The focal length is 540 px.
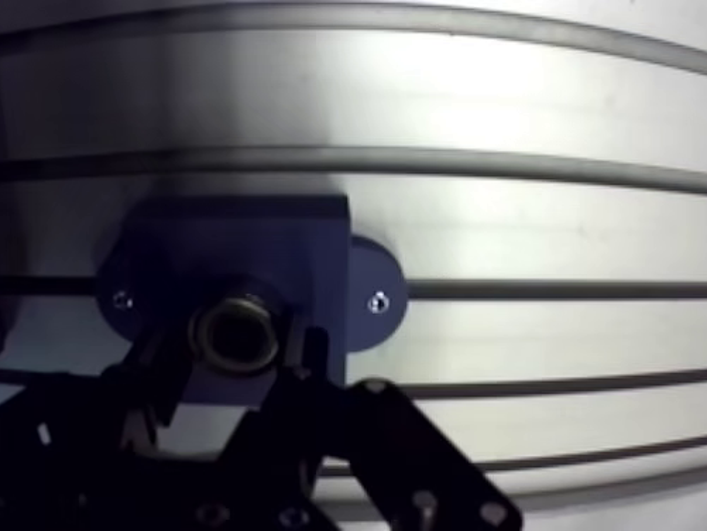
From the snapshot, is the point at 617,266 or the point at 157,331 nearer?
the point at 157,331

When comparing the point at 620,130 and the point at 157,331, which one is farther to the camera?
the point at 620,130

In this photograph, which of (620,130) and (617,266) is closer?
(620,130)

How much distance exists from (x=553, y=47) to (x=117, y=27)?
151 millimetres

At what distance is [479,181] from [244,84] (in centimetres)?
8.8

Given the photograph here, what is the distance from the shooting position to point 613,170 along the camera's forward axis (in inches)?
7.57

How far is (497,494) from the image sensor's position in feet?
0.301

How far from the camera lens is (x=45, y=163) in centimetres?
18.3

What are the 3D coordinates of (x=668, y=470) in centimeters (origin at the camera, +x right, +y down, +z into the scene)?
(18.9, 12.0, 26.6)

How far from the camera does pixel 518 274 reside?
20.5 centimetres

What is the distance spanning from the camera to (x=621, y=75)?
17.2 cm

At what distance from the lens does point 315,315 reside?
0.593 feet

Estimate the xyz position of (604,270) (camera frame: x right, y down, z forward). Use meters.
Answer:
(0.103, 0.002, 0.206)

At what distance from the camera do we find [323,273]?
174mm

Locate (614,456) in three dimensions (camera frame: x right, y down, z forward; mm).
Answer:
(143, 103, 257)

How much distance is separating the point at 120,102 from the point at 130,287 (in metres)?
0.069

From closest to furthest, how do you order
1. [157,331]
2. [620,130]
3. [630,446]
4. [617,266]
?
[157,331], [620,130], [617,266], [630,446]

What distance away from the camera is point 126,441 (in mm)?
104

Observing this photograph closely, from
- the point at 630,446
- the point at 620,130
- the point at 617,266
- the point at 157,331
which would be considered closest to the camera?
the point at 157,331

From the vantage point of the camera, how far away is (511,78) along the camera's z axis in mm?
173

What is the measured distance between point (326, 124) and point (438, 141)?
0.038 meters

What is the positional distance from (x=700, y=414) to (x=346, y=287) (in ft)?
0.727
